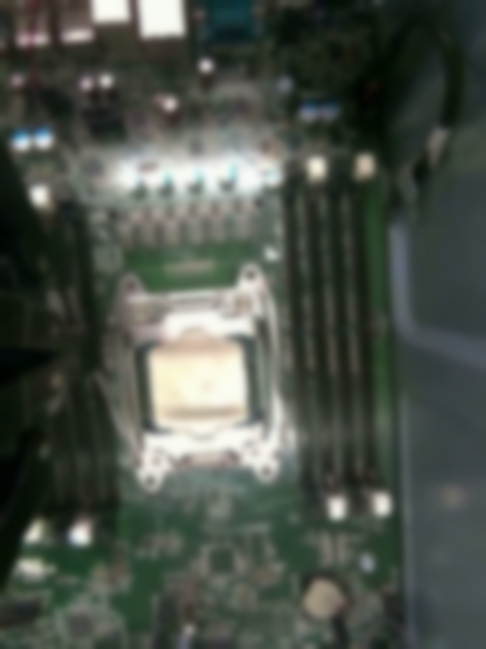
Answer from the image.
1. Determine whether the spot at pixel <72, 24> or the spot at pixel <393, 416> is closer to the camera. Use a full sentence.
Out of the spot at pixel <72, 24> and the spot at pixel <393, 416>, closest to the camera is the spot at pixel <72, 24>.
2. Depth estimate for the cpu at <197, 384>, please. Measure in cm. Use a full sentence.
The camera is separated from the cpu at <197, 384> by 18.4 cm.
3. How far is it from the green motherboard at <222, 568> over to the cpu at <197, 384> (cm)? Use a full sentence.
A straight line from the green motherboard at <222, 568> to the cpu at <197, 384> would be 9.9 cm long.
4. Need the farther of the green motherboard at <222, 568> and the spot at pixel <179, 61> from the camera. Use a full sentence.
Comparing how far the green motherboard at <222, 568> and the spot at pixel <179, 61> are from the camera, the farther is the green motherboard at <222, 568>.
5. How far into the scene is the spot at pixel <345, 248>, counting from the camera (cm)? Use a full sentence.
Seen from the camera, the spot at pixel <345, 248> lies at a depth of 18.6 cm.
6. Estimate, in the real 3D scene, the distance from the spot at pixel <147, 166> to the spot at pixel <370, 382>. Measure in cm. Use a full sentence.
The direct distance between the spot at pixel <147, 166> and the spot at pixel <370, 382> works out to 14.5 cm.
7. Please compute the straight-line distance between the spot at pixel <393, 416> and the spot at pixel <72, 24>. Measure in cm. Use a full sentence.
The spot at pixel <72, 24> lies at a distance from the spot at pixel <393, 416> of about 22.2 cm.
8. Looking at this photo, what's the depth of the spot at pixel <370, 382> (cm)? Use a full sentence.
The distance between the lens and the spot at pixel <370, 382> is 19.1 cm.
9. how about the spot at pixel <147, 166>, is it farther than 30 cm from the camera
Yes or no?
no
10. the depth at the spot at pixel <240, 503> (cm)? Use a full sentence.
From the viewpoint of this photo, the spot at pixel <240, 503> is 19.9 cm away.
